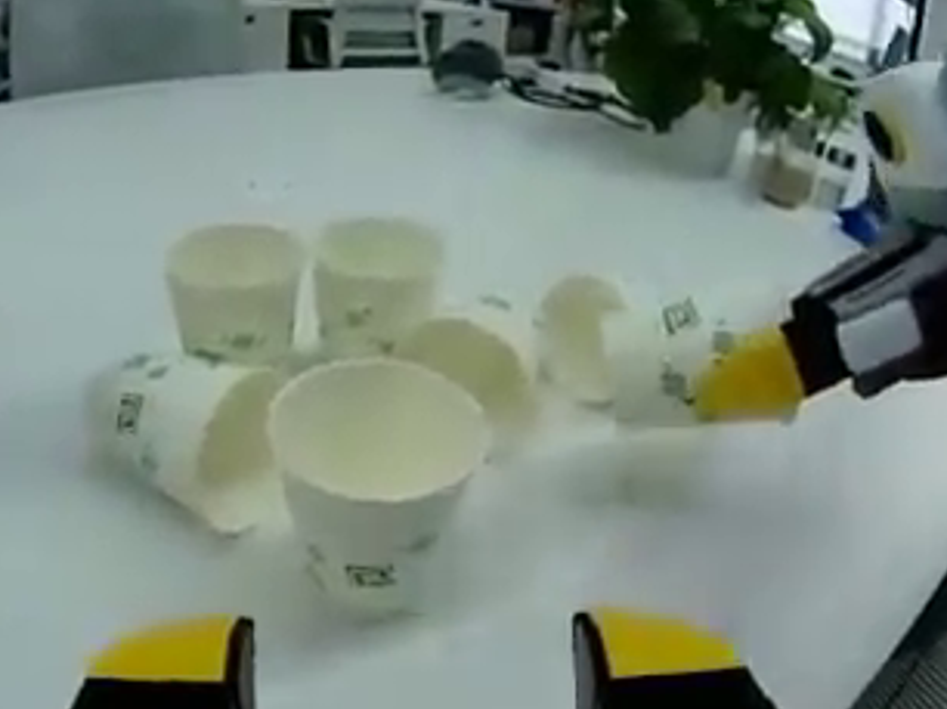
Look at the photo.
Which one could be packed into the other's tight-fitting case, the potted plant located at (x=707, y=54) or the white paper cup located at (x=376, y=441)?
the white paper cup
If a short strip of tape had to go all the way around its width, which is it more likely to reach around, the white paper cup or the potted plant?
the white paper cup
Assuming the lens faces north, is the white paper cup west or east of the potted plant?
west
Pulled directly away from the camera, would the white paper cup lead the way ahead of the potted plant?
no
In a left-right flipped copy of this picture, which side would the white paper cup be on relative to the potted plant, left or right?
right
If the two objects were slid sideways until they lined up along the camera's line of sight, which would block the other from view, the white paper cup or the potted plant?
the white paper cup
